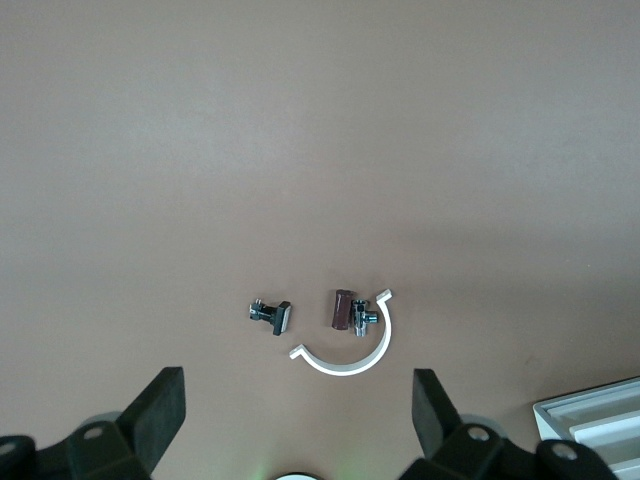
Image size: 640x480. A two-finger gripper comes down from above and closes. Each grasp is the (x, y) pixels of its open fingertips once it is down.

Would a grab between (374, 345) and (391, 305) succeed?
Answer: No

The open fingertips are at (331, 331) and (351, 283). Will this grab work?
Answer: Yes

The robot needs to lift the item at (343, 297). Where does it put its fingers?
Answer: [[344, 332], [363, 293]]

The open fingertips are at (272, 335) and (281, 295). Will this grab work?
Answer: Yes

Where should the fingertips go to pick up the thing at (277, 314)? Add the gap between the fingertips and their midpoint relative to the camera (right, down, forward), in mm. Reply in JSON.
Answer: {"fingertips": [[266, 332], [279, 289]], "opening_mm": 79, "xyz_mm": [-84, 111, 647]}

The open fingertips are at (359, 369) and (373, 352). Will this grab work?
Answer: No

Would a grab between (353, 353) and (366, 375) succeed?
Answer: Yes

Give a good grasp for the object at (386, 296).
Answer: [[365, 347], [376, 366]]

